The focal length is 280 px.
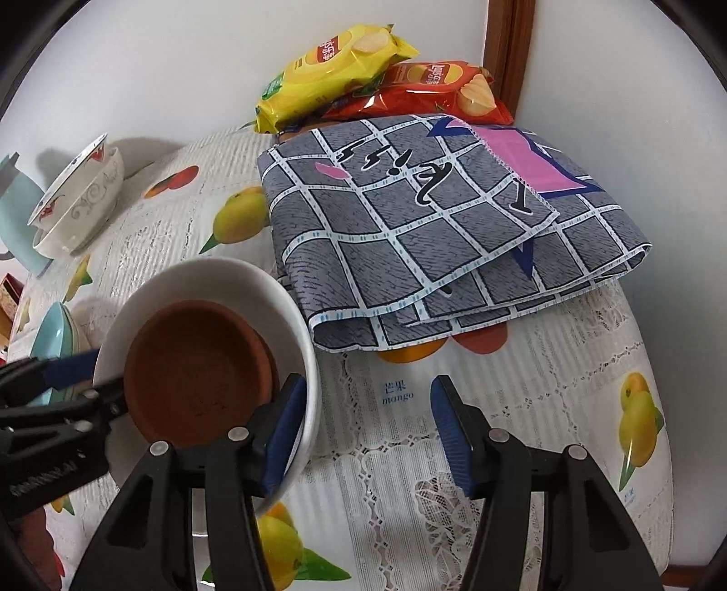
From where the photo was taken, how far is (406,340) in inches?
5.10

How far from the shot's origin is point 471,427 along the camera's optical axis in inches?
2.99

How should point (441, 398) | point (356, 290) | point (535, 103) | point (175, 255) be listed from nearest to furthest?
point (441, 398) → point (356, 290) → point (175, 255) → point (535, 103)

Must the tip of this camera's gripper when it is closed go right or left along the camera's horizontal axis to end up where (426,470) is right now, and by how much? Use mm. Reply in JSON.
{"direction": "right", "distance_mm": 27}

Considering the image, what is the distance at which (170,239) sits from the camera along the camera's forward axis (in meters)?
0.20

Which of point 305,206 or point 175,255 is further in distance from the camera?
point 175,255

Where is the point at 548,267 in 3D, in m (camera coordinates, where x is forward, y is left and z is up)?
(0.147, -0.111, 0.026)

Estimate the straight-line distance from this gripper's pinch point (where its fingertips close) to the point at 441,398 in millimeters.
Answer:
41

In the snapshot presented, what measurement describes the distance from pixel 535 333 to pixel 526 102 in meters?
0.41

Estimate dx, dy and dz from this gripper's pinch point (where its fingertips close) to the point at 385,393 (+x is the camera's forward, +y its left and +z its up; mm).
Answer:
(13, -7, -8)

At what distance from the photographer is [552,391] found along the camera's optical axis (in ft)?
0.44

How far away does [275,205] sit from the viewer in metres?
0.14

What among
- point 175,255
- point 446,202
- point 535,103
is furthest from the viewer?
point 535,103

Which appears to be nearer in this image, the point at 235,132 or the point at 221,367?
the point at 221,367

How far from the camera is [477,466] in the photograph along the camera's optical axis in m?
0.06

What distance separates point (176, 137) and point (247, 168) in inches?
8.69

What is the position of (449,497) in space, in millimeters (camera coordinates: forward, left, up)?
(114, -40, -95)

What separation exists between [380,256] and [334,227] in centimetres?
2.8

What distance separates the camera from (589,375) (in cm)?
13.5

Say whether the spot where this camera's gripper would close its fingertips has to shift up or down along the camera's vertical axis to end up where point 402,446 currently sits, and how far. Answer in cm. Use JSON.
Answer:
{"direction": "down", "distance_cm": 3.2}

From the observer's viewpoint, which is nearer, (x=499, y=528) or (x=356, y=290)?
(x=499, y=528)

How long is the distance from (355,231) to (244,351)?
0.08 m

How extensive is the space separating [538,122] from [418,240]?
382 mm

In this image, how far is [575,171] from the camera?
6.71 inches

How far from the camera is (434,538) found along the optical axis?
0.10m

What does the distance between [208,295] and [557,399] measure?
7.90 inches

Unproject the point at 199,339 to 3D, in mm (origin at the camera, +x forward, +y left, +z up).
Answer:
(113, 80, -14)
